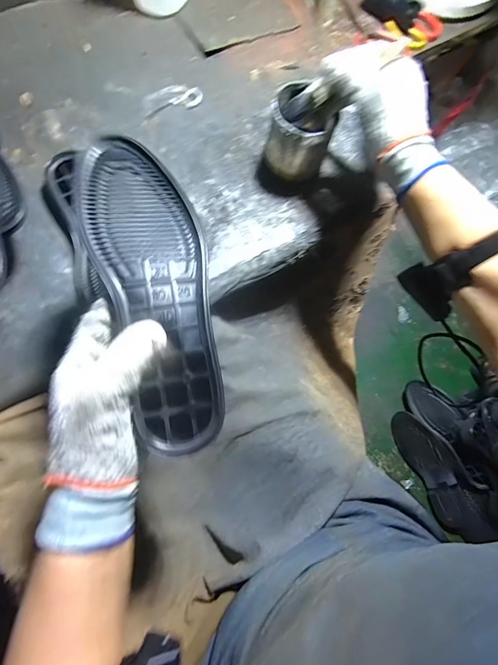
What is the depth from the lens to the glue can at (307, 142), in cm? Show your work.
Opposite edges: (311, 81), (276, 177)
Actual size across the line of sight ≈ 13.7 cm
Apparent size = √((311 − 276)² + (177 − 81)²) = 102 px
Focal length ≈ 340 px
Distance = focal length × actual size ÷ apparent size = 340 × 13.7 ÷ 102 = 45.7 cm
